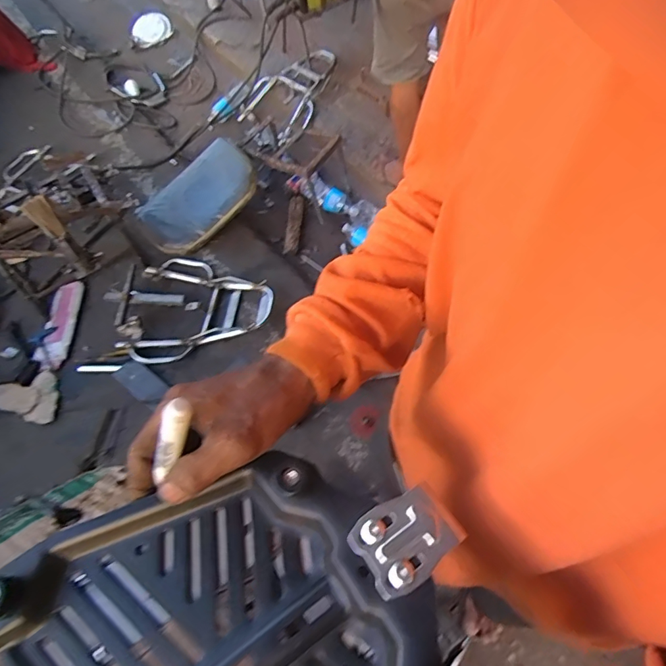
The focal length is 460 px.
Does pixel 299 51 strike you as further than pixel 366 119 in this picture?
Yes

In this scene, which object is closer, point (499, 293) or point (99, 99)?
point (499, 293)

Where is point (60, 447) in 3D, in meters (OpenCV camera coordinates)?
(-0.802, 0.337, 1.353)

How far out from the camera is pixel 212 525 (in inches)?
11.70

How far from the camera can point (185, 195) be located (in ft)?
5.898

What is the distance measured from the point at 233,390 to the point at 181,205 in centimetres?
166.2

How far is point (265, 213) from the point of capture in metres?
1.931

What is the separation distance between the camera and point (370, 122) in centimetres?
199.8

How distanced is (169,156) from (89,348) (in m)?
1.060

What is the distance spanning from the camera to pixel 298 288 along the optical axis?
1.662 m

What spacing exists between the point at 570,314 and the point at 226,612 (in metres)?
0.249

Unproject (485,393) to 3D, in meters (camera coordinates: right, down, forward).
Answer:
(0.089, 0.036, 0.270)

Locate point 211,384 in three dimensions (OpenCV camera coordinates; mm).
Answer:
(-81, 34, 307)

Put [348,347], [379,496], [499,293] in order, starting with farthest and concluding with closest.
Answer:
1. [379,496]
2. [348,347]
3. [499,293]

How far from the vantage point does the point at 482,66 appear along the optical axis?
209 mm

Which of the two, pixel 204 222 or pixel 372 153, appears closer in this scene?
pixel 204 222

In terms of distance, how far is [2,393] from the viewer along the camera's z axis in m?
1.443

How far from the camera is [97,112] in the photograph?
2337 millimetres

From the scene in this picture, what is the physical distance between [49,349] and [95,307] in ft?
0.690

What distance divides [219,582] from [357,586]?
0.286ft

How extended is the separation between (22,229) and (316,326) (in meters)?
1.569

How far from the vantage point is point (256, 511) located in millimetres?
298

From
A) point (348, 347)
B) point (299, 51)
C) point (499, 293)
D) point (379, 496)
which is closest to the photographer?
point (499, 293)
